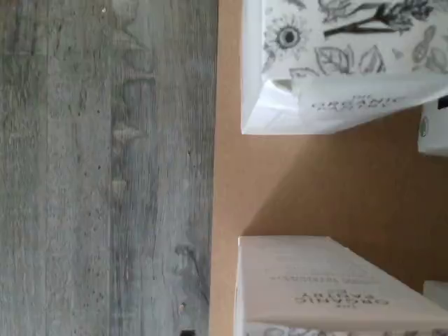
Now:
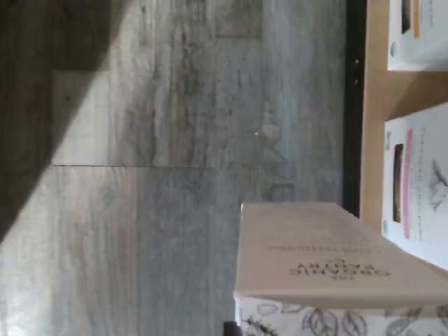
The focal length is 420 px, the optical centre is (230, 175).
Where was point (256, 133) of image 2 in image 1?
[104, 9]
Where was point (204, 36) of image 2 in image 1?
out of view
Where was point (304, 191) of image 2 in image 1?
[168, 89]
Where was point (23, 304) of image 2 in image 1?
out of view
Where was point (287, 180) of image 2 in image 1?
[146, 73]
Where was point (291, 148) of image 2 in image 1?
[151, 30]
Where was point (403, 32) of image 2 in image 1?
out of view
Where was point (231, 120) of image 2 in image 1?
out of view
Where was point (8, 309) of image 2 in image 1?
out of view
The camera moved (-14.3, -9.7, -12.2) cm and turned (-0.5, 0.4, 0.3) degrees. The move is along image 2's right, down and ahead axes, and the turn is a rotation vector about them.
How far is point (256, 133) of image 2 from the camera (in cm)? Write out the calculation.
Match in image 1: (104, 9)
Lens distortion: small
Without the rotation = (104, 9) rotated by (0.5, -0.4, -0.3) degrees = (99, 5)
Disparity in x = 99 − 256 = -157 px
Pixels from centre = 99 − 230 = -131 px
Depth = (focal length × move right − pixels from centre × move ahead) ÷ disparity = (420 × (-14.3) − (-131) × (-12.2)) ÷ (-157) = (-6006 − 1598.2) ÷ (-157) = -7604.2 ÷ (-157) = 48.4 cm
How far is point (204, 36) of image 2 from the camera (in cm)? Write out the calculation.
Match in image 1: out of view, so can't triangulate
Depth ≈ 48.3 cm
